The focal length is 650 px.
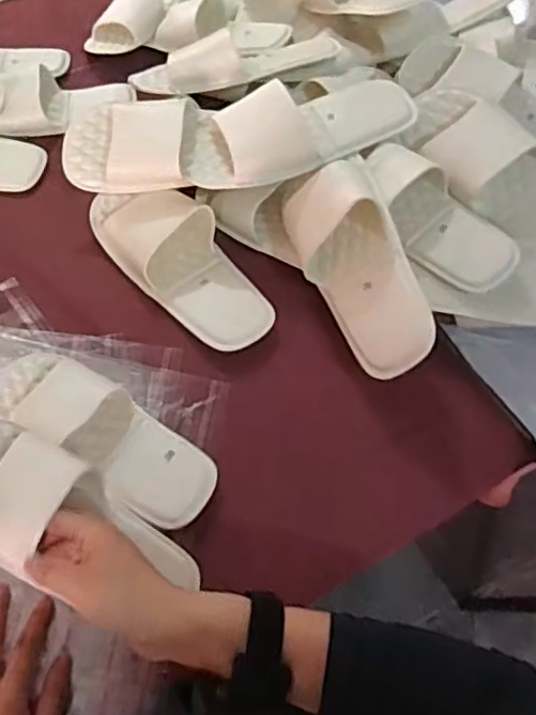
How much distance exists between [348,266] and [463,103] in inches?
9.03

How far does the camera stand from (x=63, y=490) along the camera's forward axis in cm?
49.8

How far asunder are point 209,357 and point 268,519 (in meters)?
0.165

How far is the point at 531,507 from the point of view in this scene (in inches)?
46.31

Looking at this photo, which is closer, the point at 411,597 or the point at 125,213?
the point at 125,213

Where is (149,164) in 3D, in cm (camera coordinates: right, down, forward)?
(-13.0, -21.1, 67.9)

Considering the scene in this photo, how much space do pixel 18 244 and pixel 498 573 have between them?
0.934 m

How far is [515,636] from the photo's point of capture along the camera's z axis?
44.07 inches

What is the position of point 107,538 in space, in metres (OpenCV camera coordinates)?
(-0.110, 0.120, 0.446)

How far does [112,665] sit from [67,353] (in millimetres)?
281

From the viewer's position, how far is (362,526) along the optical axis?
59.7 centimetres

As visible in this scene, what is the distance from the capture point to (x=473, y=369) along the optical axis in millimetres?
688

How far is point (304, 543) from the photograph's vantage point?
595 millimetres

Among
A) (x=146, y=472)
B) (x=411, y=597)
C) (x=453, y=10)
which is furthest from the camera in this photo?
(x=411, y=597)

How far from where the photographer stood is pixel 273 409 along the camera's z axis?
0.620 m

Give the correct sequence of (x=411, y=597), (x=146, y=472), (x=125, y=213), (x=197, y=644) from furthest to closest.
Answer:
(x=411, y=597)
(x=125, y=213)
(x=146, y=472)
(x=197, y=644)

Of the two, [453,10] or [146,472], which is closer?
[146,472]

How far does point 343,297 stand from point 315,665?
0.347 metres

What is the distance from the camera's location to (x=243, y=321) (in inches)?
26.52

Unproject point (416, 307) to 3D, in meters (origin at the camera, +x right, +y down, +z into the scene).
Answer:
(0.134, -0.049, 0.613)

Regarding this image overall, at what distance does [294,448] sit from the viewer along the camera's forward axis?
23.91 inches

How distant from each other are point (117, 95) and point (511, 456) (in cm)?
62.1

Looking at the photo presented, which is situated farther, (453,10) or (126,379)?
(453,10)
